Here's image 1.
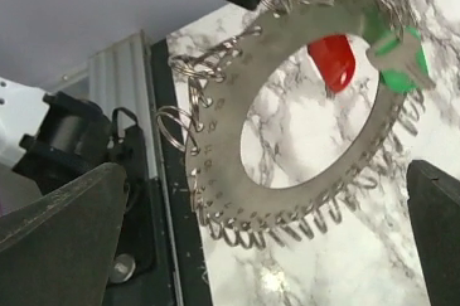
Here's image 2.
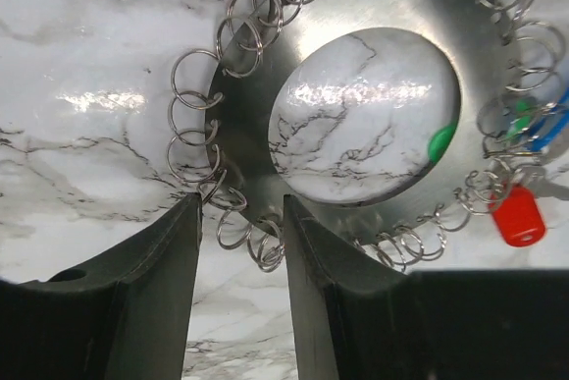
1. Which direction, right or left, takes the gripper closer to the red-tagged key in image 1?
right
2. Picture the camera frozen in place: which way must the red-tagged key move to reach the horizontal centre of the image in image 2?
left
